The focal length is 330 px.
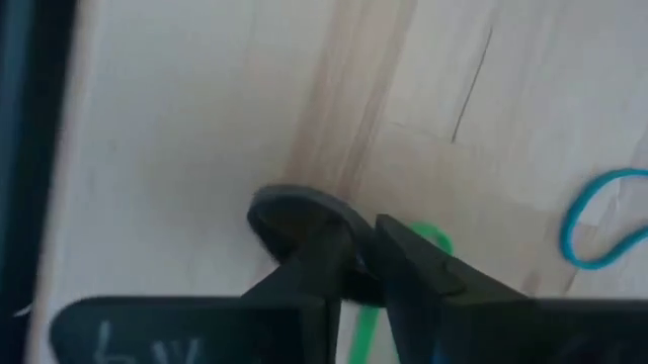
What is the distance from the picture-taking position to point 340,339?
0.122m

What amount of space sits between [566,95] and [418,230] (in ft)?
0.224

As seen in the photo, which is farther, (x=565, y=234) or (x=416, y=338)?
(x=565, y=234)

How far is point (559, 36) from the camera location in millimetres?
108

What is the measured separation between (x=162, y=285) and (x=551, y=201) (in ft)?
0.466

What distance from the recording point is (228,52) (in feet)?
0.328

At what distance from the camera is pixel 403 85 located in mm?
107

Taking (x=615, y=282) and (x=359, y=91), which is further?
(x=615, y=282)

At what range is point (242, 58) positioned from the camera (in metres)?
0.101

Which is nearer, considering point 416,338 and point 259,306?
point 259,306

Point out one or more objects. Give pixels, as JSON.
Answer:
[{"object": "green band", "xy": [431, 240]}, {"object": "black band", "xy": [294, 205]}]

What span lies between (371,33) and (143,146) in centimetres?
7.9

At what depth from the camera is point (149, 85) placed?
3.94 inches

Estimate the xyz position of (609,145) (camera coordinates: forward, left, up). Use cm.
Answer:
(11.8, -10.2, 1.4)

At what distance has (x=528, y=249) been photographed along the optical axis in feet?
0.406

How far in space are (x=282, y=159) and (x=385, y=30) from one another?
52 millimetres

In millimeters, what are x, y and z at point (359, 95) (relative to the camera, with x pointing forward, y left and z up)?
(106, -11, 28)

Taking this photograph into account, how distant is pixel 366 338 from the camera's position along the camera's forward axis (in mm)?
124
